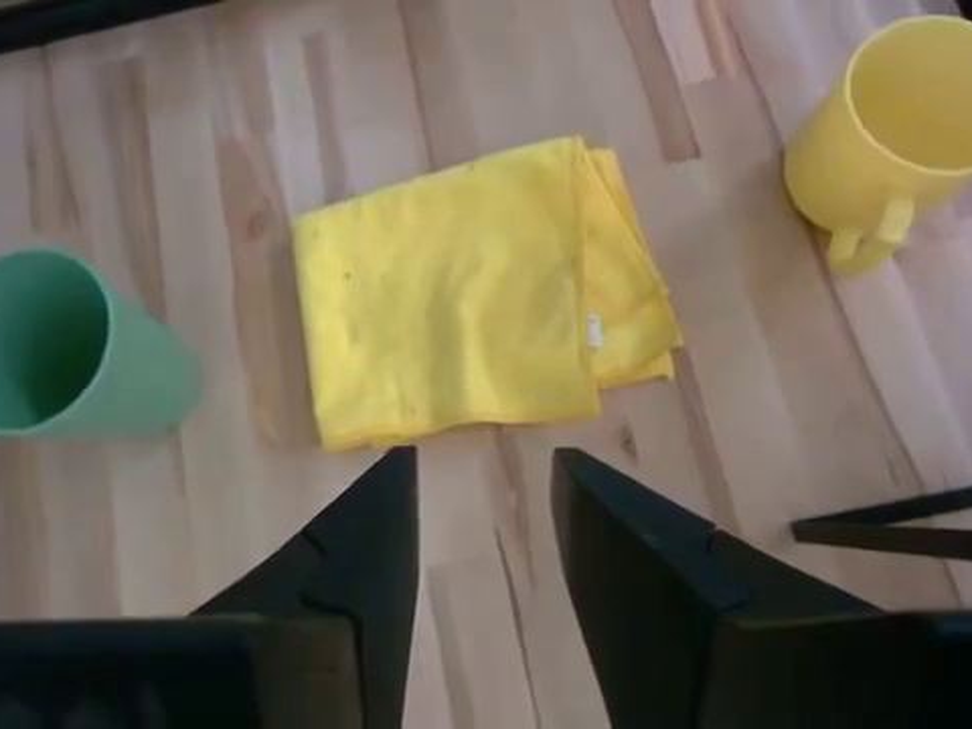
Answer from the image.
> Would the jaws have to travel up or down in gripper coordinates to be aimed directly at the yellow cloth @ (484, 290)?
down
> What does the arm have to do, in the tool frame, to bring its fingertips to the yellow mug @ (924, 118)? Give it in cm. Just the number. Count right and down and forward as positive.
(25.9, -5.6, 29.2)
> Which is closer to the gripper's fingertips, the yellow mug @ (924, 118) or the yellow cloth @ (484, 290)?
yellow cloth
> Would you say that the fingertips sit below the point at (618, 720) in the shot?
no
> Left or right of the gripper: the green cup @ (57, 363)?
left
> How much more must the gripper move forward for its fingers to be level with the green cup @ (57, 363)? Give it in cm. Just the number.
24.8
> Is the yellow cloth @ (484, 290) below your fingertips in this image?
no
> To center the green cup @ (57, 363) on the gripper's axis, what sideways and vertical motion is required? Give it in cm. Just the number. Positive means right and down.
(-22.5, 7.4)
